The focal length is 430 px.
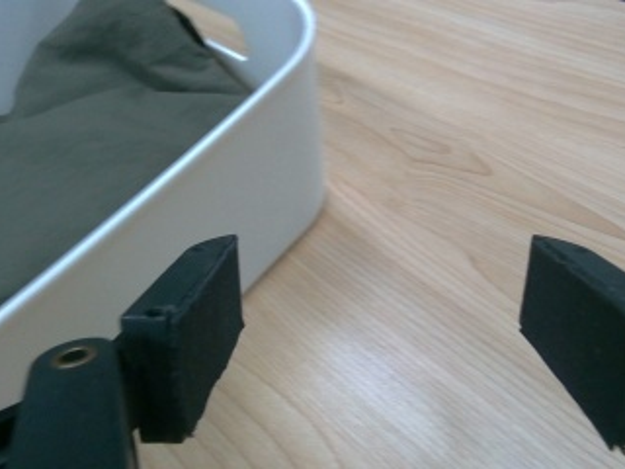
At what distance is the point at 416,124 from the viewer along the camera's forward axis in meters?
0.239

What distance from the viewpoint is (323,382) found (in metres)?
0.170

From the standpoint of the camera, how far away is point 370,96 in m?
0.257

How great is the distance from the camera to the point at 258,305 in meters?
0.192

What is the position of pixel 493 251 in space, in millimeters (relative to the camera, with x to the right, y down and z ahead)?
(83, 8, 189)

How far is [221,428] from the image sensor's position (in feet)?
0.547

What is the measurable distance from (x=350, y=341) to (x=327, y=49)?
0.671ft

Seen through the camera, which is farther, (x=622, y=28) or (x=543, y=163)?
(x=622, y=28)

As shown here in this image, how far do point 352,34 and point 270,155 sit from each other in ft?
0.586

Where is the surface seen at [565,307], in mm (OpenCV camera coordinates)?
(50, 14, 79)

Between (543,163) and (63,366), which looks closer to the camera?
(63,366)

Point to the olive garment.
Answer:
(40,155)

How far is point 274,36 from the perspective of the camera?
7.56 inches

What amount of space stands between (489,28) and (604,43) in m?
0.072

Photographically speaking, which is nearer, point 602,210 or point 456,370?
point 456,370

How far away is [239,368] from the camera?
0.585 ft

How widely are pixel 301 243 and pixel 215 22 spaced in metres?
0.216

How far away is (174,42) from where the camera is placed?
0.238m
